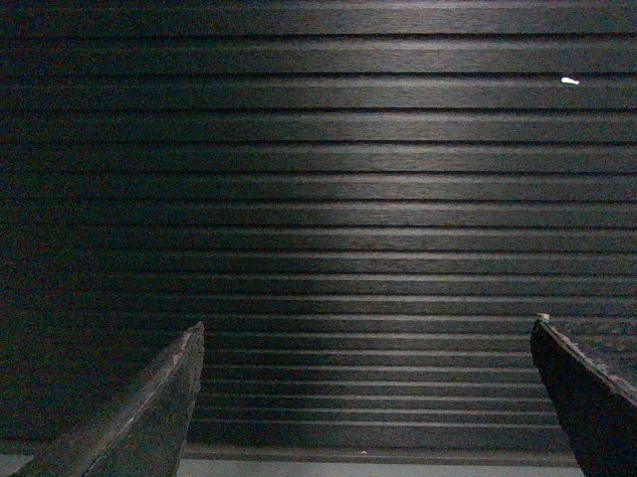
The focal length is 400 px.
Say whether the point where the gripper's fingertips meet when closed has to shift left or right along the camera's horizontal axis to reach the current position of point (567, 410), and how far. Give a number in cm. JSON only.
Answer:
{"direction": "right", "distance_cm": 4.1}

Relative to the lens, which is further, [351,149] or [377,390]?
[377,390]

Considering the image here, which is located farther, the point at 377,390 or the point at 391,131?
the point at 377,390

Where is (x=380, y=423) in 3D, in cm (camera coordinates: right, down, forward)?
(6.0, 20.1, 44.8)

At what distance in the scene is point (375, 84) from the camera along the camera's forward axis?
0.868 feet

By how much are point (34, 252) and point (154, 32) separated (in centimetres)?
21.5

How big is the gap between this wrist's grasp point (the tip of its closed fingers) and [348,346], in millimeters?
295

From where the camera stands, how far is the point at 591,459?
7.7 cm

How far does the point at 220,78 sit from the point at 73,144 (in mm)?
122

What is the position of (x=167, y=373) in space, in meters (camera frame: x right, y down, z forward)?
(-0.032, 0.026, 0.081)

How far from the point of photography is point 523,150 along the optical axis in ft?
0.932

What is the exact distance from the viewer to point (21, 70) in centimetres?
26.5

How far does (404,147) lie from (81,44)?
0.224 m

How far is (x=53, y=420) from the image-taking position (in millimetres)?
436

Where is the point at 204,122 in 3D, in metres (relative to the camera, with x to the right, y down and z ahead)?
(-0.086, -0.087, 0.279)

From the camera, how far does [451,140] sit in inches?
11.11

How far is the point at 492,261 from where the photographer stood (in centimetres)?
33.3

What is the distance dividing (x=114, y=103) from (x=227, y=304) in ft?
0.604

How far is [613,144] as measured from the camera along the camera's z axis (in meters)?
0.280

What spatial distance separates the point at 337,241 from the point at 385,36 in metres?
0.152

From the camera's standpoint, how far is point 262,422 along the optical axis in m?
0.446

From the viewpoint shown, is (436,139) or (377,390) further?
(377,390)

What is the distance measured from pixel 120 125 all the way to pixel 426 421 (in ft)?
1.359

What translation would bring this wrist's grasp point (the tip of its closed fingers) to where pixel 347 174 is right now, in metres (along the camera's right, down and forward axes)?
(0.007, -0.076, 0.195)

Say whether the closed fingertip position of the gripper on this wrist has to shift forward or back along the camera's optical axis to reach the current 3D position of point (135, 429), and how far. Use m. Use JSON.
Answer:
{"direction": "back", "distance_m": 0.032}
